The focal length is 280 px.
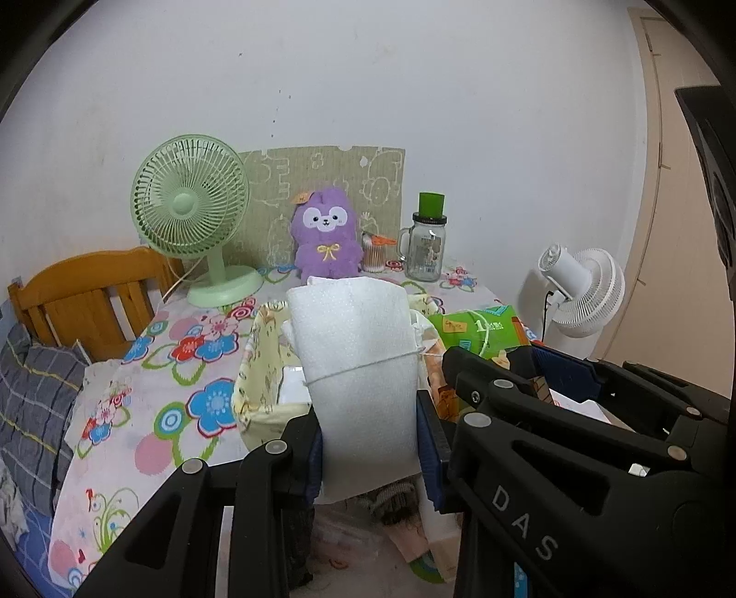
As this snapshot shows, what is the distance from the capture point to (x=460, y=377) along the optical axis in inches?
4.11

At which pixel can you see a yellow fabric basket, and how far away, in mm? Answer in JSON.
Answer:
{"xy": [258, 368], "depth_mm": 238}

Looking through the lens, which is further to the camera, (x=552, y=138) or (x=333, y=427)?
(x=552, y=138)

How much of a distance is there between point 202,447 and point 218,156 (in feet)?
1.322

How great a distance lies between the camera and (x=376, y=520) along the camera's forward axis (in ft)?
0.603

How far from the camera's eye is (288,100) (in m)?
0.457

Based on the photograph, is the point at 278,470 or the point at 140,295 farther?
the point at 140,295

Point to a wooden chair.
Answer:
(88, 299)

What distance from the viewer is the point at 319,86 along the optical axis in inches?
17.79

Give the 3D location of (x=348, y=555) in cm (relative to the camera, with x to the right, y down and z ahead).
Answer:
(-1.7, 17.9, 16.2)

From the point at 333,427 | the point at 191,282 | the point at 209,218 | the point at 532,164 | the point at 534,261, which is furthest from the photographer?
the point at 534,261

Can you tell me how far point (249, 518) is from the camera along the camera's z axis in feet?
0.150

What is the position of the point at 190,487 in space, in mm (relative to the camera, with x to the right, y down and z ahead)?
(-45, 42, 51)

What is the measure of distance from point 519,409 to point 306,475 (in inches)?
2.42

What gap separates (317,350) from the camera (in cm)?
9.7

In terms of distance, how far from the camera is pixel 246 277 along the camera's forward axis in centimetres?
54.6

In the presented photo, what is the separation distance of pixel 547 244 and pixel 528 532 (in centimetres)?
96.3

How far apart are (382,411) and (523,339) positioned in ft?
0.275

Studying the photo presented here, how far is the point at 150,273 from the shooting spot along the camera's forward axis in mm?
547
